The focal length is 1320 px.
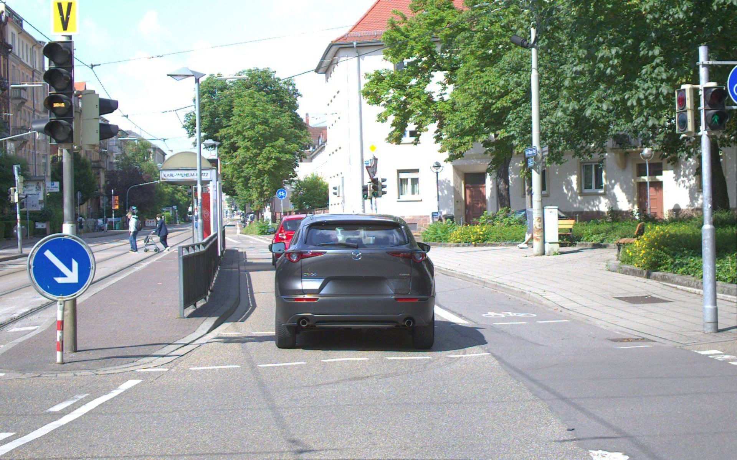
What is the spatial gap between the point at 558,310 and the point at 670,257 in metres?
4.59

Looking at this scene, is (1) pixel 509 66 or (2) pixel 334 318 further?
(1) pixel 509 66

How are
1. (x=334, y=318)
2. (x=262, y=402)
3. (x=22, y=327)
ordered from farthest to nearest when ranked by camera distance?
1. (x=22, y=327)
2. (x=334, y=318)
3. (x=262, y=402)

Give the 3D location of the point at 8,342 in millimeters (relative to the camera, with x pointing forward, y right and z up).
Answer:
(15708, -4270, -1390)

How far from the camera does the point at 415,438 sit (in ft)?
28.7

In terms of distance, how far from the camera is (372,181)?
228 feet

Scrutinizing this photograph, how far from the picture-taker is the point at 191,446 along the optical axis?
861 centimetres

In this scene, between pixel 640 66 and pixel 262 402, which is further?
pixel 640 66

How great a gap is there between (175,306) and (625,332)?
672 cm

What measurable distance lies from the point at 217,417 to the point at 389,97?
53.3 metres

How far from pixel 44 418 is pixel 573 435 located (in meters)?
4.01

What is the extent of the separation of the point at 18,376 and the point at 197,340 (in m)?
3.58

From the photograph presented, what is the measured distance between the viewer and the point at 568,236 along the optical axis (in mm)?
35914

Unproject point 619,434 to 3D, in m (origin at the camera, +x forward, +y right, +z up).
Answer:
(8.90, 1.71, -1.41)

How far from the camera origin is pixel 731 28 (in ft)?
66.8

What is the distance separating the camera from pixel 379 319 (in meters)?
13.8

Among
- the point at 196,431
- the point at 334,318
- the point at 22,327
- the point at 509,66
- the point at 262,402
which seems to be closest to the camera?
the point at 196,431

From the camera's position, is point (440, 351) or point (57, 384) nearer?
point (57, 384)

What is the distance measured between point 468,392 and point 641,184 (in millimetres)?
53888

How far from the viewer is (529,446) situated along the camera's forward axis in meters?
8.48

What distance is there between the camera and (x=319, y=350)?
14.6m

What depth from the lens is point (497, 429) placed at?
913cm

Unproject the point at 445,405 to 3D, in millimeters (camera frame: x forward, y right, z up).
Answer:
(10355, 625, -1412)
